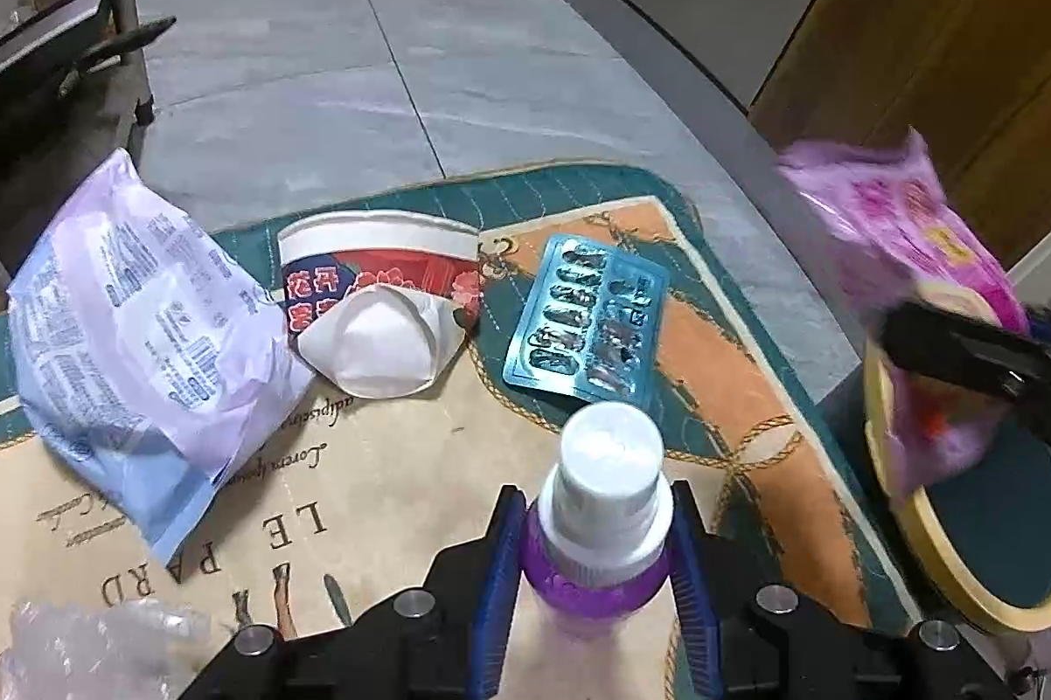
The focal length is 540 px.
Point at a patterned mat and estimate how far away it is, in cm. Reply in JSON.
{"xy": [388, 497], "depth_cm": 20.1}
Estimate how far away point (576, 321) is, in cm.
26.0
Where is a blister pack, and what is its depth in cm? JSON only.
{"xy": [588, 322], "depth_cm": 26.2}
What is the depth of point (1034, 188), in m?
0.395
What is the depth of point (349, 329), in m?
0.199
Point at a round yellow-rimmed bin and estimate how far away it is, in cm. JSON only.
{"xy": [1026, 523], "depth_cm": 32.6}
